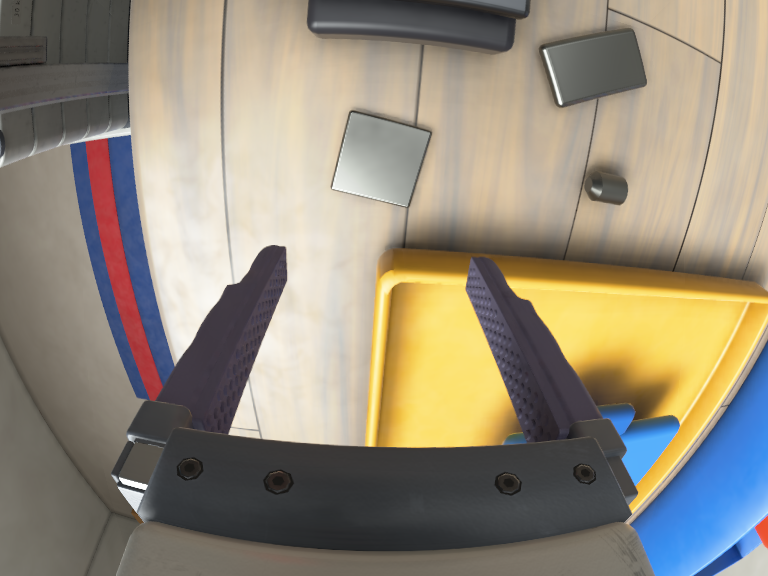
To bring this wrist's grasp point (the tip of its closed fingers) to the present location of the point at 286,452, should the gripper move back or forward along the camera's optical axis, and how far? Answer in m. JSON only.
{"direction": "back", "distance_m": 0.110}

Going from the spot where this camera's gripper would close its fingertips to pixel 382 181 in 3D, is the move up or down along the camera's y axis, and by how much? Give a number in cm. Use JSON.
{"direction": "up", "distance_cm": 6.7}

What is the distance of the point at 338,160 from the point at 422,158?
5.9 cm

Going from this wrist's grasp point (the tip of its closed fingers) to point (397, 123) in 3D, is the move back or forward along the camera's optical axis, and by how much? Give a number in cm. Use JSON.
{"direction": "forward", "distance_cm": 7.8}

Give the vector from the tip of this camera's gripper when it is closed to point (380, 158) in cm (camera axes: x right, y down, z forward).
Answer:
(0.0, -8.2, 8.9)

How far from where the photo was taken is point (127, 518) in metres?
2.071

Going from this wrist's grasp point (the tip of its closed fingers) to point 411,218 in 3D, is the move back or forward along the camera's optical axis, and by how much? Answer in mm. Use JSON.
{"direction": "forward", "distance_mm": 117}

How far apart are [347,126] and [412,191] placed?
0.066 metres

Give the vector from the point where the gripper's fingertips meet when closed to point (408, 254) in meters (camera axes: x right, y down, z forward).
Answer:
(0.020, -0.016, 0.112)

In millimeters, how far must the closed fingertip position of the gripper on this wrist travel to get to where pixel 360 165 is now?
120

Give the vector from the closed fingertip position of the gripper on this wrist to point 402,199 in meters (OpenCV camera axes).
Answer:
(0.016, -0.055, 0.104)

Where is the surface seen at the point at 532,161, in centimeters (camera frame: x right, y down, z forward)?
(11.2, -9.6, 26.4)

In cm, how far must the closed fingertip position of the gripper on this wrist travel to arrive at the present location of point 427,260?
11.1

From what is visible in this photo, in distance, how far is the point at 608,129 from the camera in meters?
0.249

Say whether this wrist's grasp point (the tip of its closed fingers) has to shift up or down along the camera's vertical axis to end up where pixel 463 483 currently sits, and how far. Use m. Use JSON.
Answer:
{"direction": "down", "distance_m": 0.040}

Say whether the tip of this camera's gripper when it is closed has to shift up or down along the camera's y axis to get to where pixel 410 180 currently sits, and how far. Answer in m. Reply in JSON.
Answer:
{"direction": "up", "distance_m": 0.068}

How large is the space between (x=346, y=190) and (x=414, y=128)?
2.58 inches

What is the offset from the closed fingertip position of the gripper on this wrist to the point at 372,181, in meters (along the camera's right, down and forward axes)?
(-0.006, -0.067, 0.097)

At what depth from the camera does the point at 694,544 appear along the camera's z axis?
0.418 meters

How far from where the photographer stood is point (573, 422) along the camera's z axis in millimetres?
80
